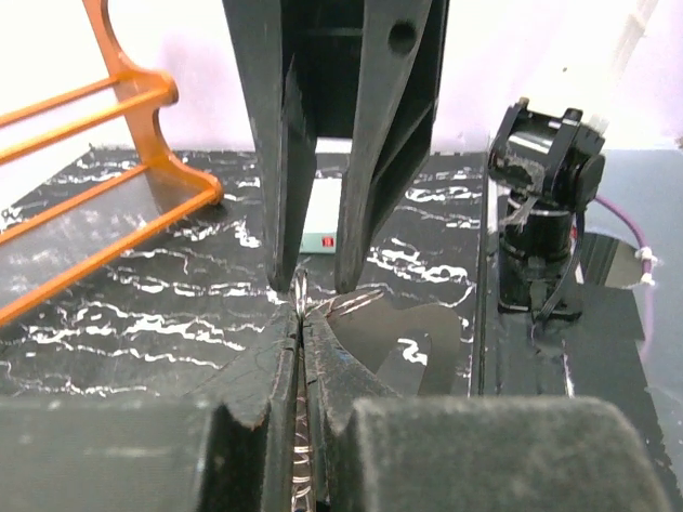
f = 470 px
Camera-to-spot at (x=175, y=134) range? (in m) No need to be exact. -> I'd say 0.84 meters.
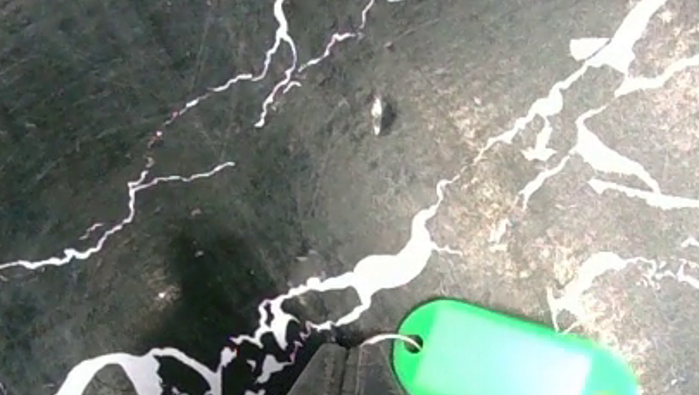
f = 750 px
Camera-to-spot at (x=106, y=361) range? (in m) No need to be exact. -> I'd say 0.15 meters.
